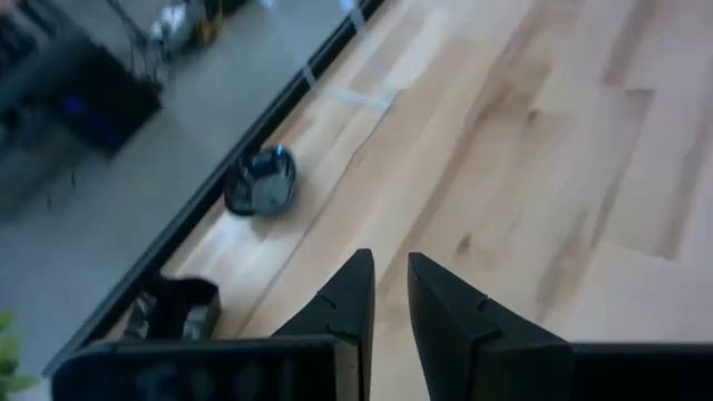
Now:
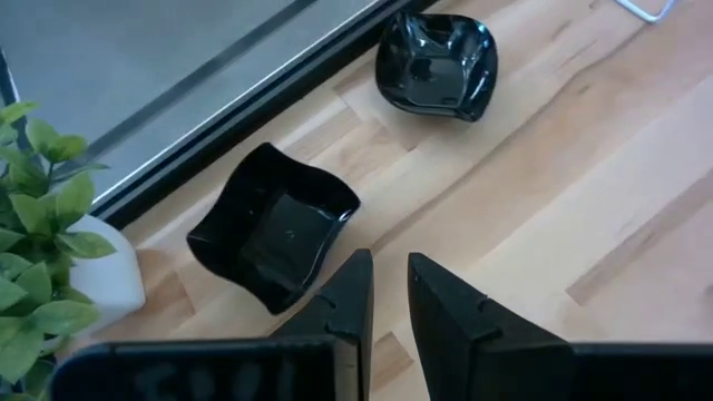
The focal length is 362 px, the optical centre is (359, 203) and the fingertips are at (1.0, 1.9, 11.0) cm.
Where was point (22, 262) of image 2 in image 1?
out of view
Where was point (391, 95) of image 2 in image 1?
[244, 211]
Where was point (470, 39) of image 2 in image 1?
[280, 159]
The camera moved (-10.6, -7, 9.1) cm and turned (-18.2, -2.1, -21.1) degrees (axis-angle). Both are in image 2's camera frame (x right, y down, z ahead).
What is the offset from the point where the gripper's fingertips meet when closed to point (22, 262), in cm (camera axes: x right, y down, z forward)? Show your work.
In image 1: out of view, so can't triangulate
Depth by eye ~ 15.4 cm
Right of the camera ~ -14.5 cm
Down from the camera ~ 2.5 cm
Offset = (right, down, depth) - fingertips = (-14.5, 2.5, 15.4) - (1.0, 1.9, 11.0) = (-15.5, 0.6, 4.4) cm
If I closed now, would that point be between the fingertips? no
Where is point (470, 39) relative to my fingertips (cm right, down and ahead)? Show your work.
In image 1: (280, 159)
Lens distortion: small
With the camera's turn undone = (280, 159) rotated by (18.2, 2.1, 21.1) degrees = (332, 10)
Disparity in x = 332 - 470 = -138 px
Pixels from centre = 332 - 359 = -27 px
Depth = (focal length * move right - pixels from centre * move ahead) / disparity = (362 * (-10.6) - (-27) * 9.1) / (-138) = (-3837.2 - (-245.7)) / (-138) = -3591.5 / (-138) = 26.0 cm
Right of the camera = (x - centre x) * depth / focal length = (470 - 359) * 26.0 / 362 = 8.0 cm
Down from the camera = (y - centre y) * depth / focal length = (39 - 203) * 26.0 / 362 = -11.8 cm
Offset = (right, down, depth) - fingertips = (8.0, -11.8, 26.0) - (1.0, 1.9, 11.0) = (7.0, -13.7, 15.0) cm
If I closed now, would that point be between the fingertips? no
